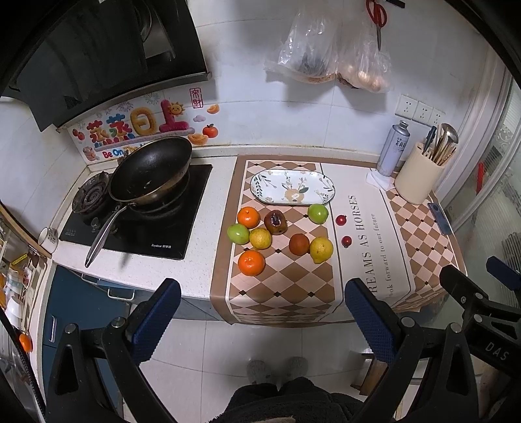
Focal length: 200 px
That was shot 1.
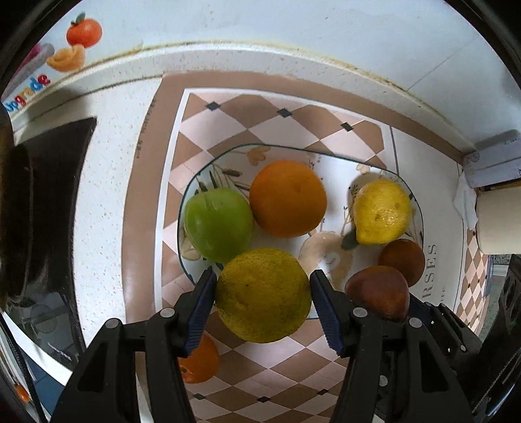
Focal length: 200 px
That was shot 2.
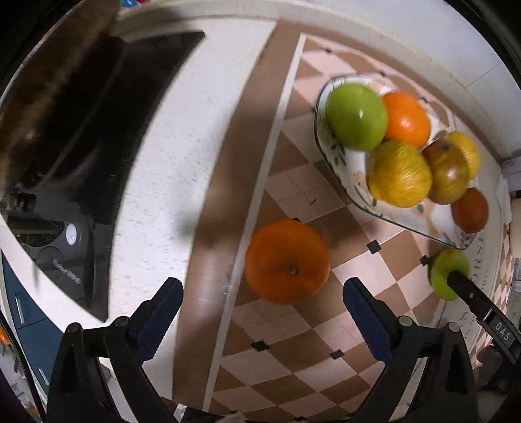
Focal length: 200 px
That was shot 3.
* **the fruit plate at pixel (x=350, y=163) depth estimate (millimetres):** 166
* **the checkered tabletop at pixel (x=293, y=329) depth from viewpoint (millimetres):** 166
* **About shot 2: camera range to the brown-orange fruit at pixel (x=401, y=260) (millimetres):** 158
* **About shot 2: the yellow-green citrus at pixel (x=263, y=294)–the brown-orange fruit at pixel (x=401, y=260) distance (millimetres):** 151
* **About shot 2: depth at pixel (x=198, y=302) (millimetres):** 85
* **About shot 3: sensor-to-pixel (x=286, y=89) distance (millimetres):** 177
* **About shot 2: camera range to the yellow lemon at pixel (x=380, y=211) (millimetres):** 152
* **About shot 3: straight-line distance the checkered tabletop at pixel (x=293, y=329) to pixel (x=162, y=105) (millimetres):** 271
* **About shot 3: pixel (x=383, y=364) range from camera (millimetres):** 165
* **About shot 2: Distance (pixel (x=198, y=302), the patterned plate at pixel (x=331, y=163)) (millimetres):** 171
